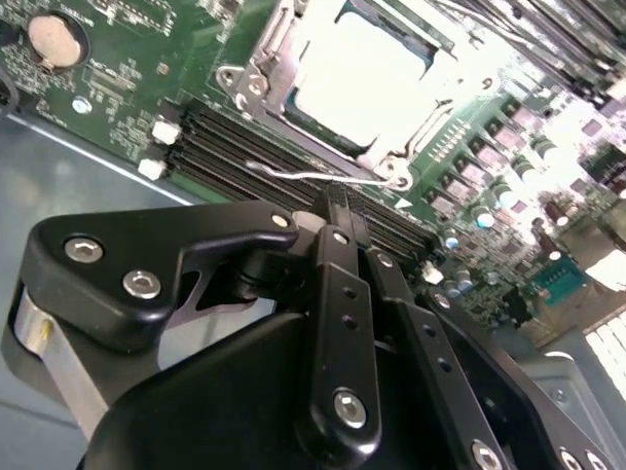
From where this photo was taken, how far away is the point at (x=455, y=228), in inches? 8.5
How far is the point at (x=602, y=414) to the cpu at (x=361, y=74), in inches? 7.1
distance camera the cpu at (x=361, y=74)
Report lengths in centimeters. 16.3
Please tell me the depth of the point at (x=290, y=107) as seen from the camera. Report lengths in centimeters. 17.6
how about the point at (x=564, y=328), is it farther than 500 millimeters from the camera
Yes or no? No.
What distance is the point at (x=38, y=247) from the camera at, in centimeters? 6.7
